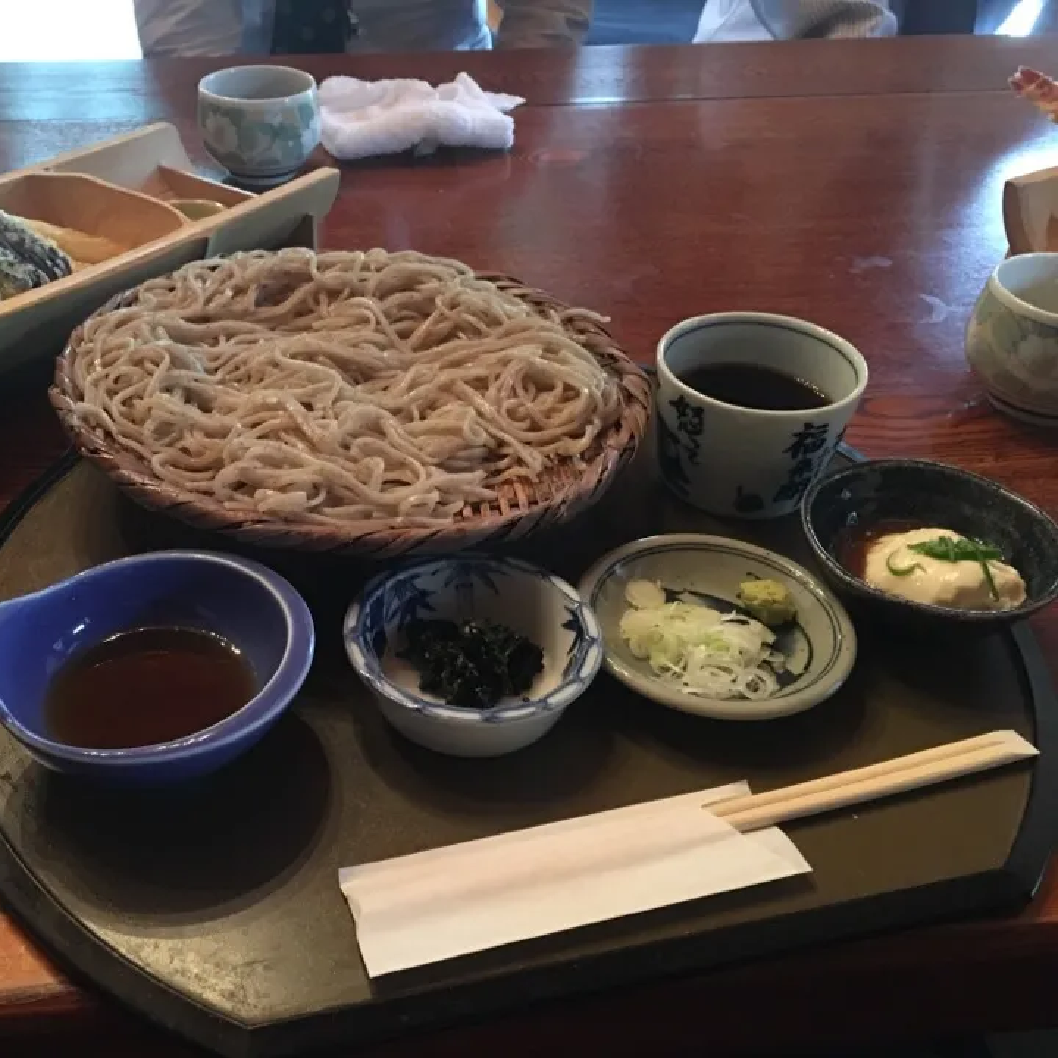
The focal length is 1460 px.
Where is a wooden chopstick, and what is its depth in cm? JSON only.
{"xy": [873, 781], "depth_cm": 47.0}
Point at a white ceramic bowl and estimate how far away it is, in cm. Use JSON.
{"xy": [719, 584], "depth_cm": 54.5}
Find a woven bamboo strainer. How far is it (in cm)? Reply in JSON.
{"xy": [390, 535], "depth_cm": 49.7}
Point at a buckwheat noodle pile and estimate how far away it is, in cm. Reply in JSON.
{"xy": [337, 387], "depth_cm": 58.8}
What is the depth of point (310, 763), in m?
0.483
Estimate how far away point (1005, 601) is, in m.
0.508
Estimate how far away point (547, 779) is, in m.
0.478
